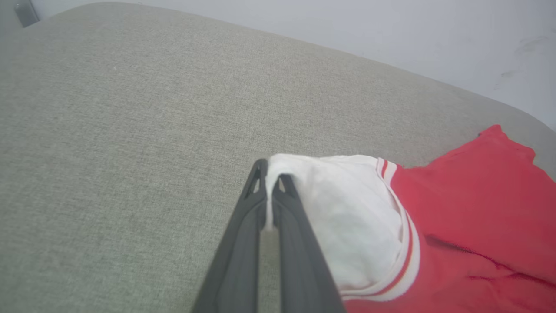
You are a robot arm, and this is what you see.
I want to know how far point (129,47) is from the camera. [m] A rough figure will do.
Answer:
0.27
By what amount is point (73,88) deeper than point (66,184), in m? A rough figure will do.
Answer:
0.05
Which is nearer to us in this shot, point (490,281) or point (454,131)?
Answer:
point (490,281)
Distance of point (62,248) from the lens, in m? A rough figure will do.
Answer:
0.13
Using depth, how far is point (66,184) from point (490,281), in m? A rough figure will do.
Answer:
0.35
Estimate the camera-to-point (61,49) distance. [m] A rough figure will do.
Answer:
0.24
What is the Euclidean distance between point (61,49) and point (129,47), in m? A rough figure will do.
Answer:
0.08
